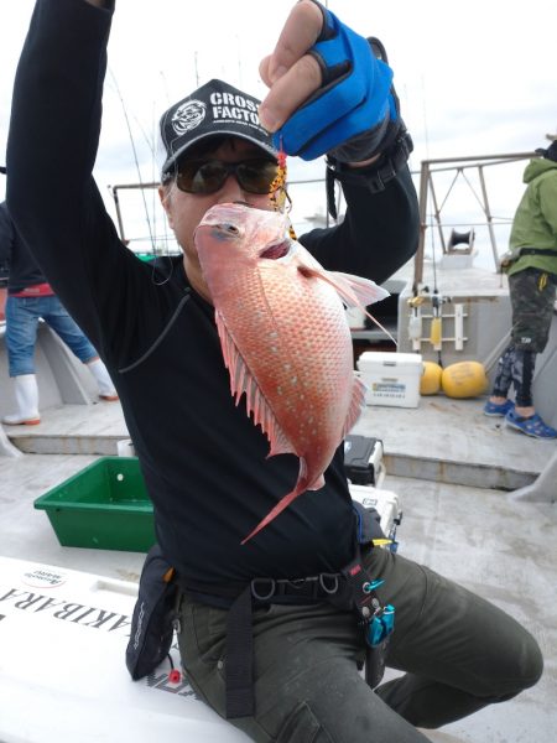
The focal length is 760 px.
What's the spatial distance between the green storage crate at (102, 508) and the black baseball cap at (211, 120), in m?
1.42 metres
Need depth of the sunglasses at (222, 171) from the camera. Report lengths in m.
1.25 metres
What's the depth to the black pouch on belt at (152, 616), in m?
1.32 metres
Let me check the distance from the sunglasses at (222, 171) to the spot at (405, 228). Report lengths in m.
0.36 metres
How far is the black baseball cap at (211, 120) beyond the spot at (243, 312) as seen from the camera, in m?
0.22 metres
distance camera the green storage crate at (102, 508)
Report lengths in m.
2.32 metres
